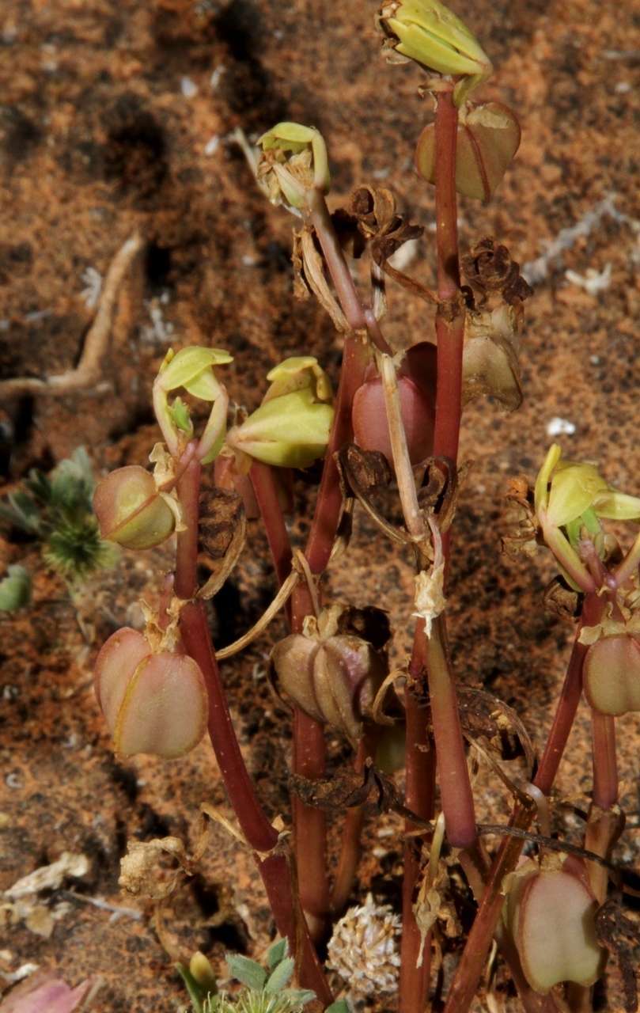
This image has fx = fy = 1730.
(1) Q: distance between the red stem located at <300, 610> and the brown dried capsule located at <330, 672>? I need it in centimetres. Format: JSON
Solution: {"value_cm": 0.7}
(2) How long is the red stem located at <300, 610>, measured along its longest visible side? I need it in centimetres. Format: JSON
Solution: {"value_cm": 5.8}
(3) Not the length, the width: how wide is the brown dried capsule located at <330, 672>? I need it in centimetres. Format: JSON
Solution: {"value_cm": 1.1}
(4) How long would a straight line from the white dried flower head located at <367, 947> to the reddish stem located at <232, 756> be? I need it in centimetres. Format: JSON
Solution: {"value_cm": 3.1}
(5) What is the depth value of the brown dried capsule located at <330, 672>? I need it in centimetres. Format: JSON
Solution: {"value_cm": 16.1}
(6) Depth reading at the seed pod located at <150, 697>? I need it in centimetres. Format: JSON
Solution: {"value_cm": 15.0}
(7) Give your best guess for how wide the seed pod located at <150, 697> is. I need it in centimetres. Format: JSON
Solution: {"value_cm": 1.2}
(8) the depth at the white dried flower head located at <367, 947>? I need it in centimetres. Format: JSON
Solution: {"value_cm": 17.7}
